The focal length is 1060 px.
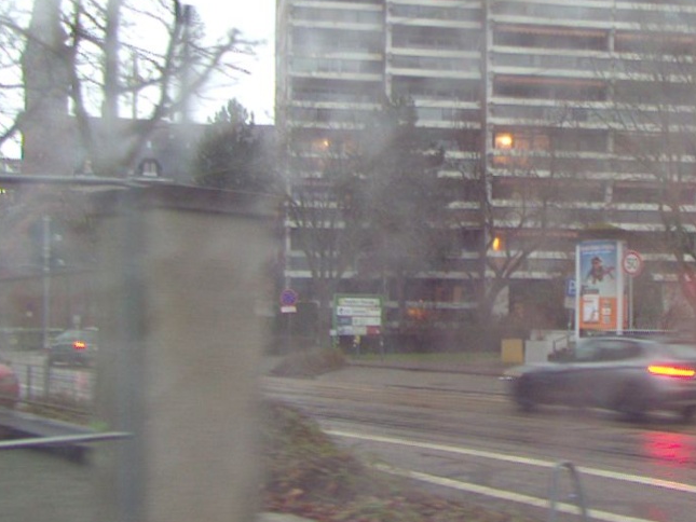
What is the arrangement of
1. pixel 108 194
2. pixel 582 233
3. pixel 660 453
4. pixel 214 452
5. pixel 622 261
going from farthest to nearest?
1. pixel 582 233
2. pixel 622 261
3. pixel 108 194
4. pixel 660 453
5. pixel 214 452

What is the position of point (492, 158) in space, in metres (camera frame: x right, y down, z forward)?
(6.70, -4.55, 49.27)

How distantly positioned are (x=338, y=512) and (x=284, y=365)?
97.5 feet

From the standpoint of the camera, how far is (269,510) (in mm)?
9346

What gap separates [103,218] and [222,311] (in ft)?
175

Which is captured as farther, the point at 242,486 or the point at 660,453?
the point at 660,453

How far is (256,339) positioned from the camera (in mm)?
56723

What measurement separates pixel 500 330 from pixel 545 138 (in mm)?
9348

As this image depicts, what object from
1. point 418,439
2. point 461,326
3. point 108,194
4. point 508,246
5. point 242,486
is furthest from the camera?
point 508,246

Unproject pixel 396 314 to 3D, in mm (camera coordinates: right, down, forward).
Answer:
(2681, 2821, 58106)

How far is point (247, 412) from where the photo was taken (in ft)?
37.7

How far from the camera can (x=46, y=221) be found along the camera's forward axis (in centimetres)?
1913

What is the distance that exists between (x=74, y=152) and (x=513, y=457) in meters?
7.64

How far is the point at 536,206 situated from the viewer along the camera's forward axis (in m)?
54.0

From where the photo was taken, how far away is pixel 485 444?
14.0 m

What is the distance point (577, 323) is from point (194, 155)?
41.9 metres

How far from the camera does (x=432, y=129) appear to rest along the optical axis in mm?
63204

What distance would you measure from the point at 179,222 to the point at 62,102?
158 feet

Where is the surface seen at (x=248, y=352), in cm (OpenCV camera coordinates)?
(-465, 417, 5048)

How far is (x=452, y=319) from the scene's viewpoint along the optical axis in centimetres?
6076

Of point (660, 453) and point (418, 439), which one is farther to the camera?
point (418, 439)

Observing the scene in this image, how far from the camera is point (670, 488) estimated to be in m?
10.9

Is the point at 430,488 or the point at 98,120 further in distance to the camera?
the point at 98,120
